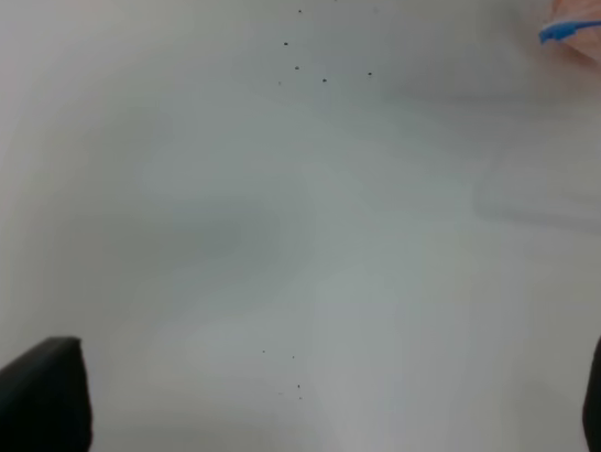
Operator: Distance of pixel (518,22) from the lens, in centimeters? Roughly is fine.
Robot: It's about 49 centimeters away.
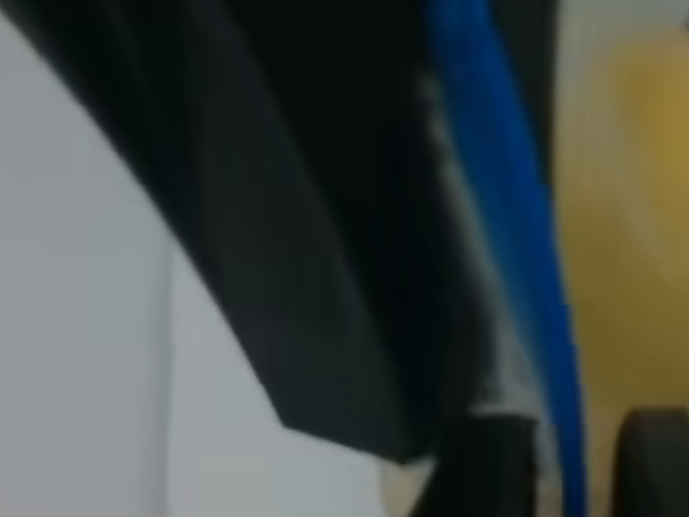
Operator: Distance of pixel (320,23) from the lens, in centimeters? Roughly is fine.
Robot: It's about 11 centimeters away.
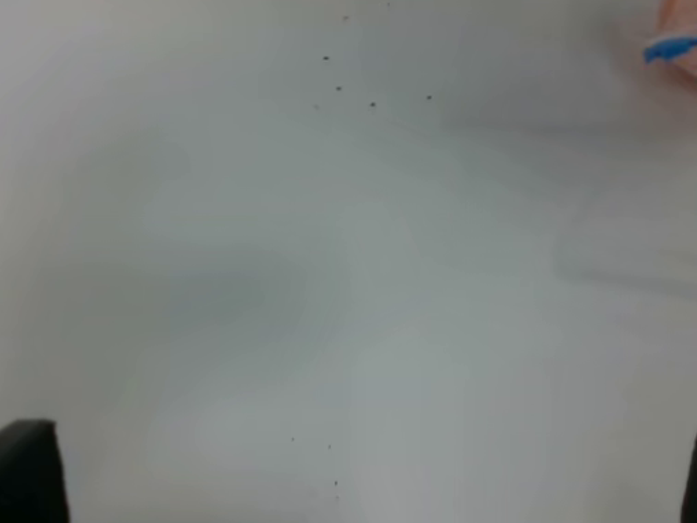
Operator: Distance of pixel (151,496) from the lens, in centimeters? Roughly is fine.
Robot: It's about 35 centimeters away.
